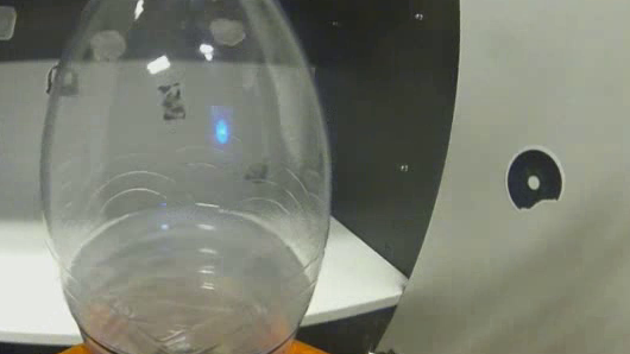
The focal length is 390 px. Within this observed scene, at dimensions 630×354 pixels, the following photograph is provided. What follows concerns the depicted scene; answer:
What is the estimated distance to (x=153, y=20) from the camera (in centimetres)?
5.7

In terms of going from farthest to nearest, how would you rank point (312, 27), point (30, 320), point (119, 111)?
point (312, 27) > point (30, 320) > point (119, 111)

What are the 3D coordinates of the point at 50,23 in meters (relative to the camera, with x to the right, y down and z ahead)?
(-0.308, -0.220, 0.345)

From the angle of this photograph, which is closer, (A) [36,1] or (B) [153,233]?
(B) [153,233]

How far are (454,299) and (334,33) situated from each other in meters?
0.37

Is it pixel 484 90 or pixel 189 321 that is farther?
pixel 484 90

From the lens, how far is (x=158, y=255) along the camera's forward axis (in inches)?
2.57

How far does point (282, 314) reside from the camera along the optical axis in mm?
84

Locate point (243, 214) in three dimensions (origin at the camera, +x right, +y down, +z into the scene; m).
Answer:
(-0.013, 0.008, 0.069)

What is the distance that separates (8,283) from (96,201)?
0.29 m

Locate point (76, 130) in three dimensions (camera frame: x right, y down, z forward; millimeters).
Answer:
(-43, -10, 59)

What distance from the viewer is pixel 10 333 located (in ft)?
0.62

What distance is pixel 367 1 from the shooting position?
385 mm

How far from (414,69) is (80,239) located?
335 mm

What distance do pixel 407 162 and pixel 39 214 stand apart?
0.42 m

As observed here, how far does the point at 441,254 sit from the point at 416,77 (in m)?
0.17

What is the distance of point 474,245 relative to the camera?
0.884 ft

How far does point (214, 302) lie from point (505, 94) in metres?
0.25

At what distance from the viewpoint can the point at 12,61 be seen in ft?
1.10

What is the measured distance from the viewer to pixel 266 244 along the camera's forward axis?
0.07m

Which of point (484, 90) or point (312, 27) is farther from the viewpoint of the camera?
point (312, 27)

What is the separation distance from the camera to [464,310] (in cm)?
27.1

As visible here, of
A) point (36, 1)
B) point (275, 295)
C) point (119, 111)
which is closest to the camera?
point (119, 111)
